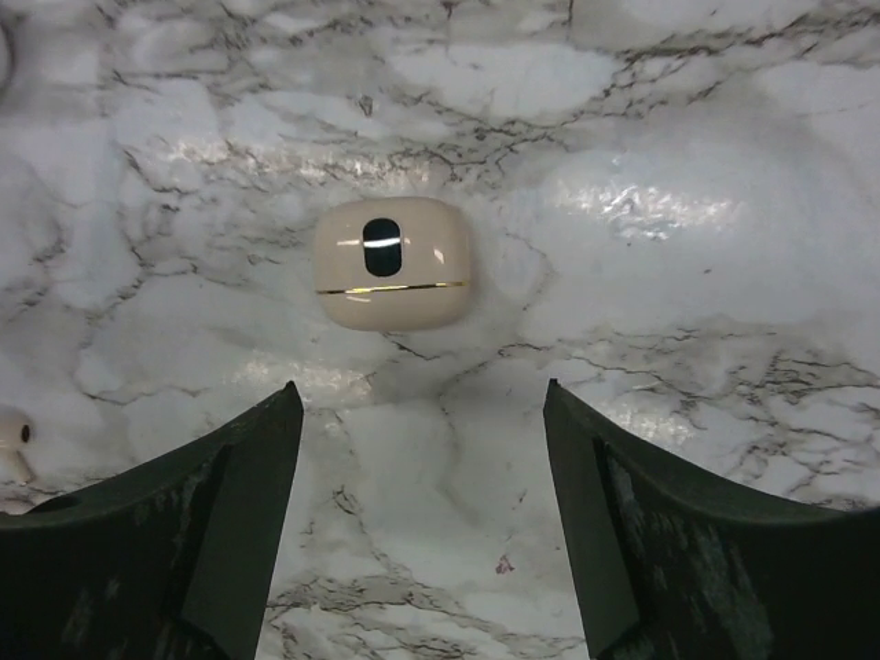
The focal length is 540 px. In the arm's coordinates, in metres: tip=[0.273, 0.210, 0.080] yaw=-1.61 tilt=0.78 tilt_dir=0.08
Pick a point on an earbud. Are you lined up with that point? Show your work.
Earbud: pixel (17, 426)
Where the gripper would land if it went straight down: (445, 370)
Gap right in the image ≈ -0.176 m
Gap up in the image ≈ -0.023 m
Image right, in the arm's axes = (cos(yaw), sin(yaw)) = (cos(-1.61), sin(-1.61)) = (-0.039, -0.999)
Image up, in the arm's axes = (-sin(yaw), cos(yaw)) = (0.999, -0.039)
Move = gap right × image right + gap up × image up = -0.176 × (-0.039, -0.999) + (-0.023) × (0.999, -0.039) = (-0.016, 0.177) m
Target = tip + move = (0.273, 0.210) + (-0.016, 0.177) = (0.257, 0.387) m
Length of the move = √((-0.016)² + 0.177²) = 0.178 m
Lined up (within 0.02 m)? 0.178 ≥ 0.02, so no
